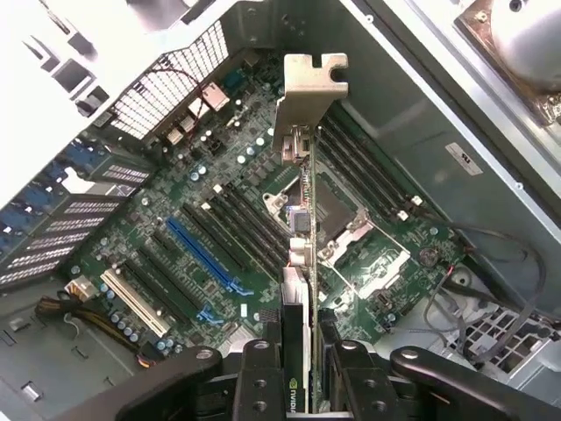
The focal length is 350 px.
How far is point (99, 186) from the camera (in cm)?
26.8
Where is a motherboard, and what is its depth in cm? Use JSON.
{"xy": [186, 265], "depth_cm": 35.2}
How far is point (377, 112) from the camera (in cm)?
30.7
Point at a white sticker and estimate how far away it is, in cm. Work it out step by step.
Position in the image: (465, 160)
Edge pixels: (449, 144), (477, 174)
Apparent size = √((477 - 449)² + (174 - 144)²) = 41 px
Actual size ≈ 3.0 cm
Distance = focal length × actual size / apparent size = 350 × 3.0 / 41 = 25.6 cm
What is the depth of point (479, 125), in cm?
21.0
